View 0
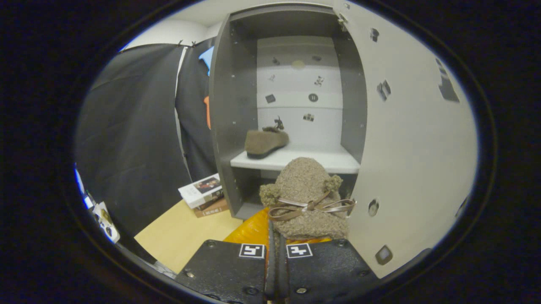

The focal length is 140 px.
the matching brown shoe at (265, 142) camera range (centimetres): 38.0
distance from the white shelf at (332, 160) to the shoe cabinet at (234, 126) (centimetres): 30.5
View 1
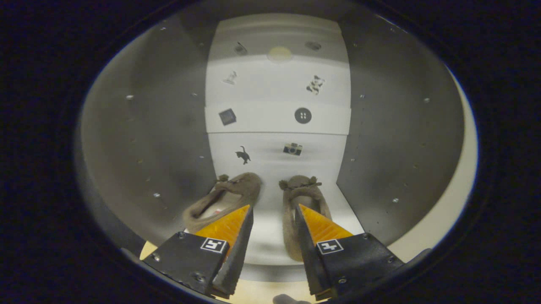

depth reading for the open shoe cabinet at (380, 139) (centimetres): 18.5
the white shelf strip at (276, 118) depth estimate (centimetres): 30.9
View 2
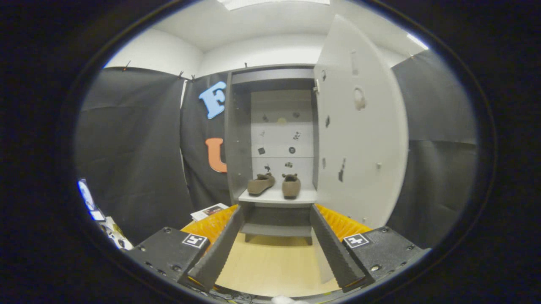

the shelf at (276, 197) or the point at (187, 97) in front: shelf at (276, 197)
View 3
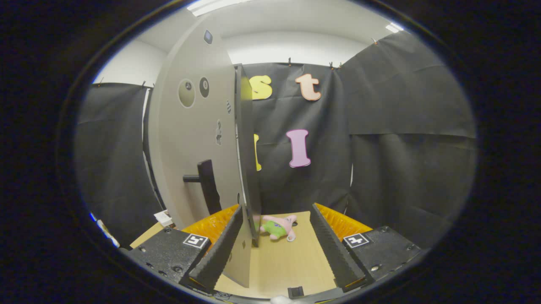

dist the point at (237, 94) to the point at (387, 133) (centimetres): 88.0
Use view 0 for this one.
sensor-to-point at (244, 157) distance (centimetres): 39.7
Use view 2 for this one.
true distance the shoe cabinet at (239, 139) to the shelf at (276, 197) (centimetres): 33.6
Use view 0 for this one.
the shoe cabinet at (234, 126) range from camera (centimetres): 39.2
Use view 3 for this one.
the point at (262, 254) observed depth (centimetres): 51.1
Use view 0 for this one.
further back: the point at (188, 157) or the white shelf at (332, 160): point at (188, 157)
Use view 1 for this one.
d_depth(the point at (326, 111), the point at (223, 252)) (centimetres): 23.0
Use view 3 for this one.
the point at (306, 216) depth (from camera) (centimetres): 85.5
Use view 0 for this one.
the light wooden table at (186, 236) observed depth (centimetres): 39.7
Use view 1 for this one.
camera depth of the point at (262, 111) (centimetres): 30.4
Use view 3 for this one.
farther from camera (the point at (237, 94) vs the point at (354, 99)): point at (354, 99)
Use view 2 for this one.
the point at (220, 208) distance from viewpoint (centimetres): 78.2
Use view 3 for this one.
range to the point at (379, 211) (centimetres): 73.0
